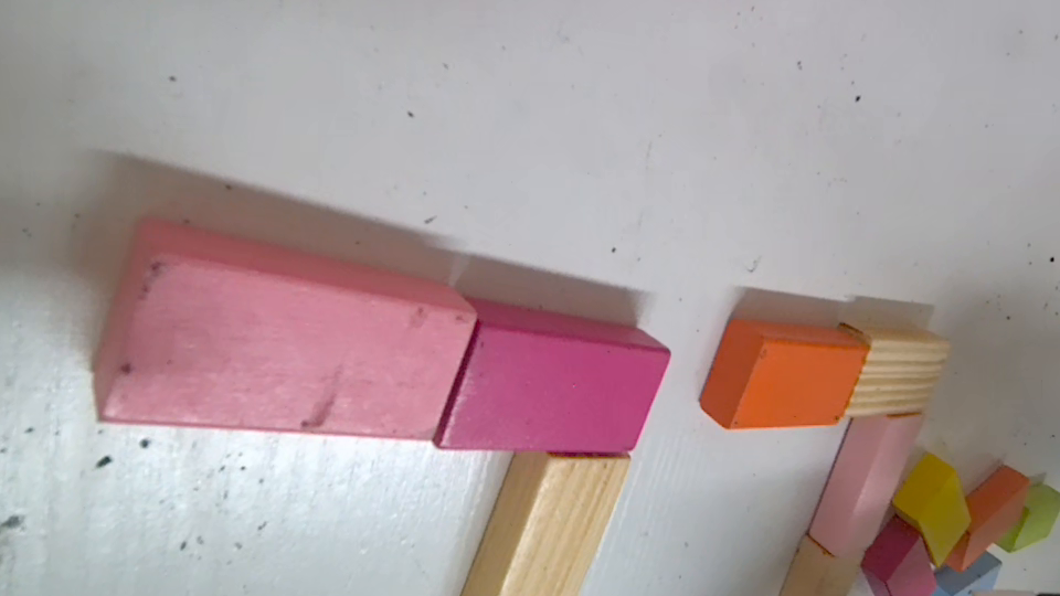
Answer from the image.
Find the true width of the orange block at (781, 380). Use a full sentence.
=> The breadth of the orange block at (781, 380) is about 3.2 cm.
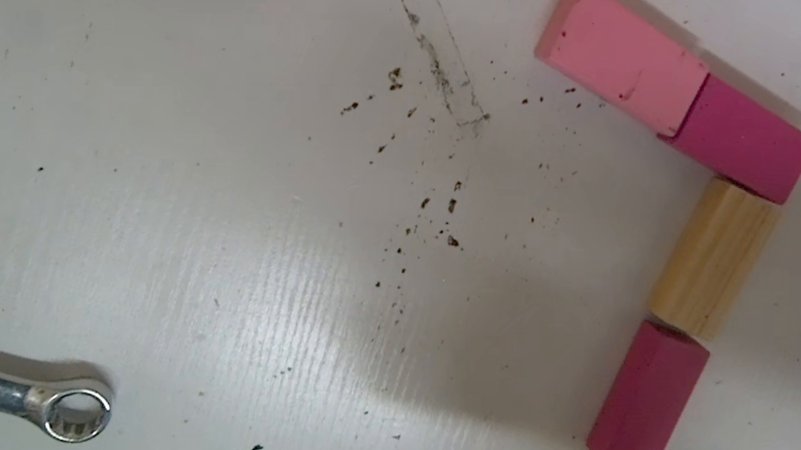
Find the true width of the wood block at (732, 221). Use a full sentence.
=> The breadth of the wood block at (732, 221) is about 3.2 cm.
